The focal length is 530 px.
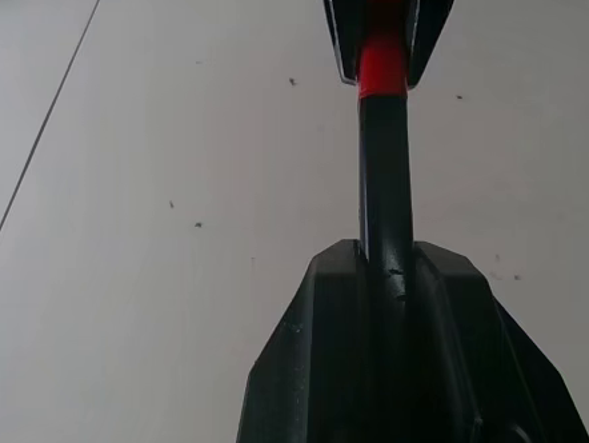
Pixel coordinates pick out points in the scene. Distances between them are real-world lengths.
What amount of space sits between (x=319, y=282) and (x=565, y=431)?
1.39 inches

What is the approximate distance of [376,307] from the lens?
0.083 meters

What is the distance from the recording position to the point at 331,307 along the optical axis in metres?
0.069

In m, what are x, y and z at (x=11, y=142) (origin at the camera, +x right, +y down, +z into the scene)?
(-0.147, -0.042, 0.283)

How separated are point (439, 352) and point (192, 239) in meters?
0.150

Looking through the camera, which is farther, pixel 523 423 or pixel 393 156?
pixel 393 156

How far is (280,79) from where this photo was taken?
233 millimetres

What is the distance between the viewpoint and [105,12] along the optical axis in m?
0.317

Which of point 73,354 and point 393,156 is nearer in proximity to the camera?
point 393,156

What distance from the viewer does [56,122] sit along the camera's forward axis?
0.278 meters

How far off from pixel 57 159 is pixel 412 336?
231 mm

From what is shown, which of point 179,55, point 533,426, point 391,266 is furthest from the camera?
point 179,55

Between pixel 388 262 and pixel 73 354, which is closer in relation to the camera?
pixel 388 262

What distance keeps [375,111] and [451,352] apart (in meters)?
0.052

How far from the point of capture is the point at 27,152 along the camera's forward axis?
0.274 m

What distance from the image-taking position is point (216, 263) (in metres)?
0.196

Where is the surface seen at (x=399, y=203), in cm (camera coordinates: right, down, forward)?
(1.8, -0.3, 9.1)

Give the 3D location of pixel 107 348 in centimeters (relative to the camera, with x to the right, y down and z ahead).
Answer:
(-6.7, 4.6, 19.5)

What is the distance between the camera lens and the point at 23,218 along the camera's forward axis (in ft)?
0.819

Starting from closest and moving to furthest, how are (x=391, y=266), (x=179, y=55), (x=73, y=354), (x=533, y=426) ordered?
1. (x=533, y=426)
2. (x=391, y=266)
3. (x=73, y=354)
4. (x=179, y=55)

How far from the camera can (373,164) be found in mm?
95

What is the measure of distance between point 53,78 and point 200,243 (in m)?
0.163

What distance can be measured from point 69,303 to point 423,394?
0.576ft
